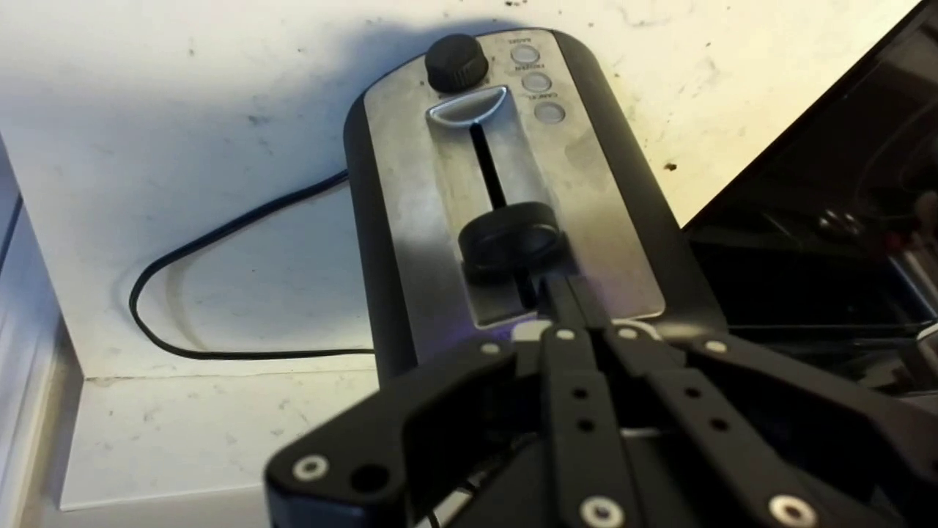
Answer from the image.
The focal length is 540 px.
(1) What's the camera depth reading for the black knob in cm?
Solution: 18.9 cm
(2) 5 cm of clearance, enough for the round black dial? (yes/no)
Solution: yes
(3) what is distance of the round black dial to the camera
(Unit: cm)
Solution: 23.1 cm
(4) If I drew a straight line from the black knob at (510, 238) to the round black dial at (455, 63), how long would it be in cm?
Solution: 9.0 cm
